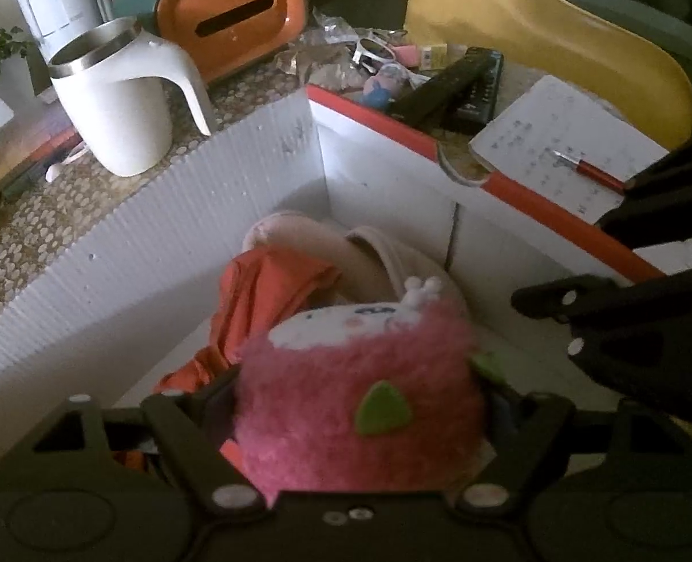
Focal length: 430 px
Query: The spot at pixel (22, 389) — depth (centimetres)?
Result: Roughly 16.9 centimetres.
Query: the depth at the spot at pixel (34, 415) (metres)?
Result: 0.180 metres, roughly.
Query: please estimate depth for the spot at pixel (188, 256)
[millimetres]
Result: Roughly 213 millimetres.
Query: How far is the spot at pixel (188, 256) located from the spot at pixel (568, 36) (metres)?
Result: Straight line: 0.779 metres.
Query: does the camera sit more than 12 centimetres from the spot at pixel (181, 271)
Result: yep
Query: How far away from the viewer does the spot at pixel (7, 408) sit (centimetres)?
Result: Around 16.4 centimetres.
